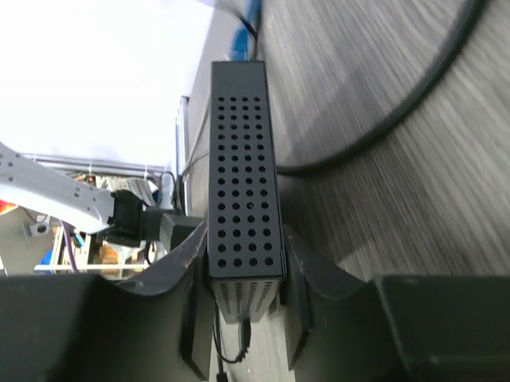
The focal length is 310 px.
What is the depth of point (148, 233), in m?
0.55
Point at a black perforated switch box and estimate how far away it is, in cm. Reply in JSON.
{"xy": [247, 259], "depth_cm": 10.1}
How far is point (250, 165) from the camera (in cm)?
11.7
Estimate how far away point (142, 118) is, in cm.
74.6
